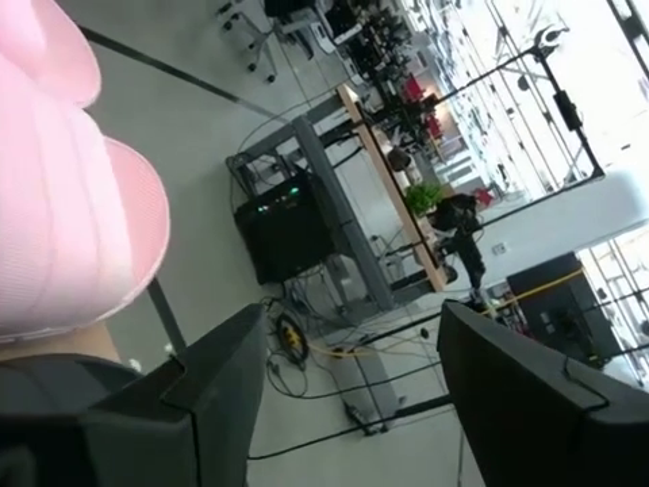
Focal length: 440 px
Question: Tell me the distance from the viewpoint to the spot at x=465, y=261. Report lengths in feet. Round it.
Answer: 9

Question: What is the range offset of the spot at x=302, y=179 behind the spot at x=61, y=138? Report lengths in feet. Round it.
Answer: 7

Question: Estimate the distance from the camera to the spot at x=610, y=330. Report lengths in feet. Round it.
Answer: 7

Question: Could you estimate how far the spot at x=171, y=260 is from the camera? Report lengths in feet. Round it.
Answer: 6

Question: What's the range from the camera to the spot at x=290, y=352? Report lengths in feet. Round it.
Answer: 7

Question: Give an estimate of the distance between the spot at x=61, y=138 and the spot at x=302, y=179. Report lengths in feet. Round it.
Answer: 7

